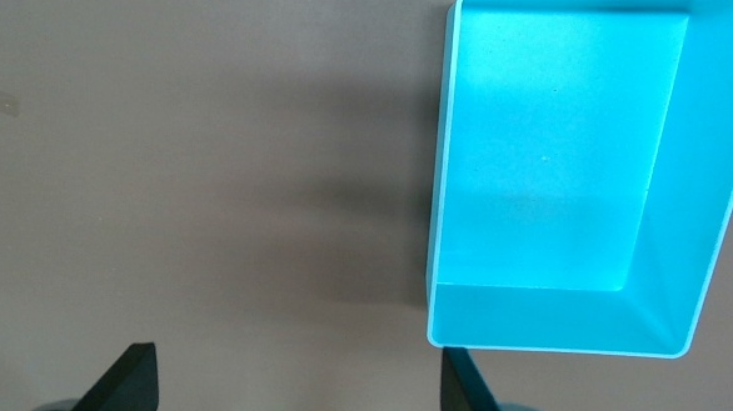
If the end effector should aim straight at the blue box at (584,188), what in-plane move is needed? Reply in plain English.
Lining up the fingers on the blue box means moving them 27.2cm right and 1.5cm up.

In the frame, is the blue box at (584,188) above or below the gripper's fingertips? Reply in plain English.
In the frame, the blue box at (584,188) is above the gripper's fingertips.

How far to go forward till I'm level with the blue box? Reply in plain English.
Along the tool axis, the blue box sits beyond the tool tip by 33.7cm.

